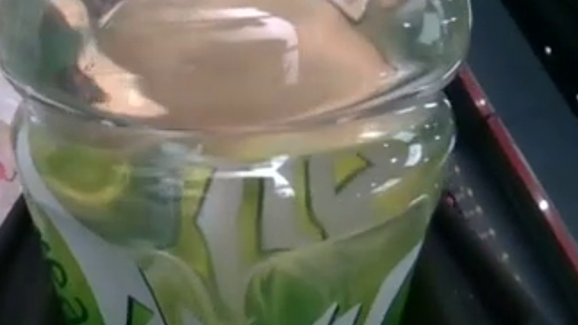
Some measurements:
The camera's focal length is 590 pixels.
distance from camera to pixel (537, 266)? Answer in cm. Its depth is about 203.2 cm.
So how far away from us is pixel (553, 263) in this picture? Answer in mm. Close to 2011 mm.
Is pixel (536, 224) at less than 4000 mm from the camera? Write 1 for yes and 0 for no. 1
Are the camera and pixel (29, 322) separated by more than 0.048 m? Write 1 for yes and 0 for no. 1
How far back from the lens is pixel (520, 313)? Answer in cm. It's about 8.9 cm away.
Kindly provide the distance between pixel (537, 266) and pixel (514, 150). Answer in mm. 378 mm
